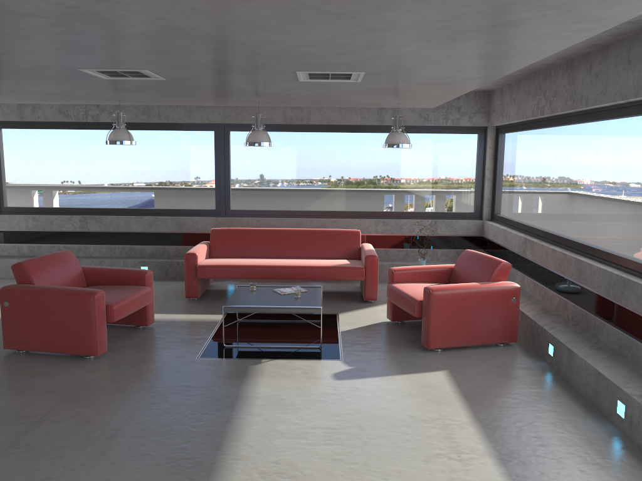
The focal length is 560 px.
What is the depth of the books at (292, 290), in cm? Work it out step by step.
Opposite edges: (274, 291), (305, 289)
True size ≈ 35.6 cm
Size in pixels = √((305 - 274)² + (291 - 289)²) = 31 px
Distance = focal length · true size / size in pixels = 560 · 35.6 / 31 = 643.1 cm
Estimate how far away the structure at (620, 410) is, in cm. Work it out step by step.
Opposite edges: (618, 399), (623, 419)
True size ≈ 14.7 cm
Size in pixels = √((623 - 618)² + (419 - 399)²) = 21 px
Distance = focal length · true size / size in pixels = 560 · 14.7 / 21 = 392.0 cm
